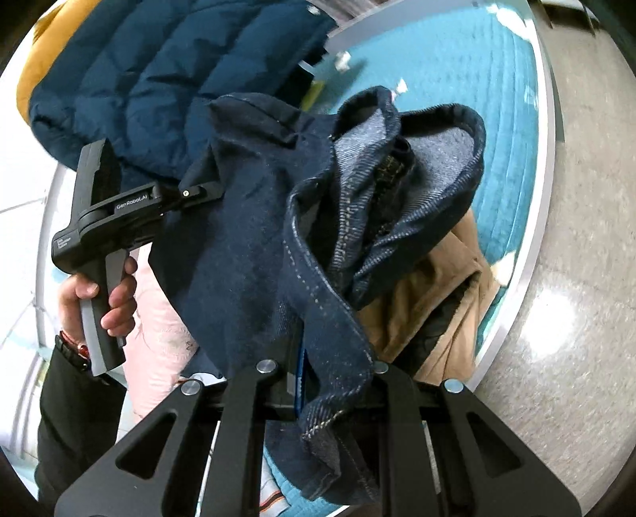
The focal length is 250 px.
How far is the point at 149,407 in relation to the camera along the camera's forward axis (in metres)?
0.552

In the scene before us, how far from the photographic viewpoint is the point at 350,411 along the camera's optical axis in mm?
67

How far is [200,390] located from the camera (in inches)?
2.60

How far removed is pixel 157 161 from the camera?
1.077 feet

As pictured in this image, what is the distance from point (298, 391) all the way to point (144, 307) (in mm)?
647

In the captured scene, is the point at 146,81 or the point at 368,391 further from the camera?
the point at 146,81

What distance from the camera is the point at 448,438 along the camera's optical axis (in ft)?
0.164

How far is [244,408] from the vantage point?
60 mm

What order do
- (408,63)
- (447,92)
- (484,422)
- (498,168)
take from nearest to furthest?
(484,422)
(498,168)
(447,92)
(408,63)

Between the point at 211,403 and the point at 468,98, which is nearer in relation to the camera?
the point at 211,403

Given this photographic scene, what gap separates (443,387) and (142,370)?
809 mm

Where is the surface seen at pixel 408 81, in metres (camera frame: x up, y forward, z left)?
(0.276, 0.293, -0.141)

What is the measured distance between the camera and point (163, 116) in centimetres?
32.2

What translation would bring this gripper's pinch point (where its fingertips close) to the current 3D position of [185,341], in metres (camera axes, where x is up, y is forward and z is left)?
(-0.192, 0.436, 0.360)

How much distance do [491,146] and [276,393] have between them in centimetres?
24.9

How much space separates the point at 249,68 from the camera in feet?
1.173

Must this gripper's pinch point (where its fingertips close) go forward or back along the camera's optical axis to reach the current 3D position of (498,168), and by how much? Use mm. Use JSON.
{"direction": "forward", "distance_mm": 31}

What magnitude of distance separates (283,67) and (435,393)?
0.550m

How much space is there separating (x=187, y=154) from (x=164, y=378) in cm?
61.5

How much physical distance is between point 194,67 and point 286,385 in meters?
0.531

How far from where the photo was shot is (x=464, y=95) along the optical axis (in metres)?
0.208

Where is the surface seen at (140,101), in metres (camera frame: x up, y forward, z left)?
(0.282, 0.286, 0.324)

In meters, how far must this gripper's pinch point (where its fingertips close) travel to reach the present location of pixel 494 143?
0.221

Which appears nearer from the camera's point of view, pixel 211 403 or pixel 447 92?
pixel 211 403

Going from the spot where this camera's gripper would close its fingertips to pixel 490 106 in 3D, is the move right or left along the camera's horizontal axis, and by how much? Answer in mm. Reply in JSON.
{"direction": "right", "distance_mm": 186}

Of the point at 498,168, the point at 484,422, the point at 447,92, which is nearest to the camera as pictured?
the point at 484,422

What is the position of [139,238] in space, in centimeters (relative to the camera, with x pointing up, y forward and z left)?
(1.7, 17.5, 15.9)
